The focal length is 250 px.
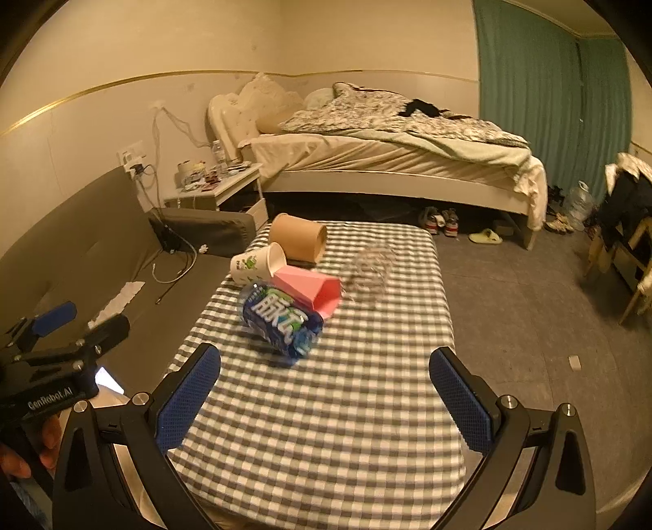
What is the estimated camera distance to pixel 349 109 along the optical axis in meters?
1.500

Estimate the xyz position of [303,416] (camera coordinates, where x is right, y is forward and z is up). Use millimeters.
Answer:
(-25, 252, -160)

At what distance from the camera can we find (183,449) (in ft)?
0.684

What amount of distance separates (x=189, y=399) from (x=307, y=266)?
1.291 feet

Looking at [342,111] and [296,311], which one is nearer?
[296,311]

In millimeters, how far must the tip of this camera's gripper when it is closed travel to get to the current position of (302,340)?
206

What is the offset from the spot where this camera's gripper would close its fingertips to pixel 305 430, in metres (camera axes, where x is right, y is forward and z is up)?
(-0.023, 0.110, -0.135)

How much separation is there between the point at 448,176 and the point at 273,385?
4.451ft

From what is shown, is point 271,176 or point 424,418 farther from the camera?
point 271,176

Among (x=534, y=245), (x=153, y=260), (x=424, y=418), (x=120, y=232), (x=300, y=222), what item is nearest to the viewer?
(x=424, y=418)

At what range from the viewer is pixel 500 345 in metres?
0.823

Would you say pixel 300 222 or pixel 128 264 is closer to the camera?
pixel 300 222

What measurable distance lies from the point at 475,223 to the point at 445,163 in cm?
56.4

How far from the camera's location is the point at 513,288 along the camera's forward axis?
105.0 centimetres

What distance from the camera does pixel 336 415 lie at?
0.252 m

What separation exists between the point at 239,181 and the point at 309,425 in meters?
1.238

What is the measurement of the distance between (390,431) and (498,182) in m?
1.439

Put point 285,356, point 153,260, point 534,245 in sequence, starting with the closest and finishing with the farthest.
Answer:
point 285,356 → point 153,260 → point 534,245

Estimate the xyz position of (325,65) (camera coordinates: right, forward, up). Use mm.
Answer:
(-6, 2015, 2258)

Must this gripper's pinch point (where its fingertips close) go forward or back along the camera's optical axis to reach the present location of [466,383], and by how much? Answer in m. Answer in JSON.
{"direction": "back", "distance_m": 0.053}

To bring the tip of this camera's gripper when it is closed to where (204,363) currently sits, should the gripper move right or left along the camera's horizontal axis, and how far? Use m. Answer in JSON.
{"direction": "left", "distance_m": 0.052}

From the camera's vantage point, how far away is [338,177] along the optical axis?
53.96 inches

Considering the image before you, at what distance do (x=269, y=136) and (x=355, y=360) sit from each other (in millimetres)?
1545

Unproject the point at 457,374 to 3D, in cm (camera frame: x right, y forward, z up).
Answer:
(5.1, 8.3, -3.9)

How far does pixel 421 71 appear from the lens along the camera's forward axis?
1.825m

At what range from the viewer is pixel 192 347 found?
0.332 metres

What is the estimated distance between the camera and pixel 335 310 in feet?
1.234
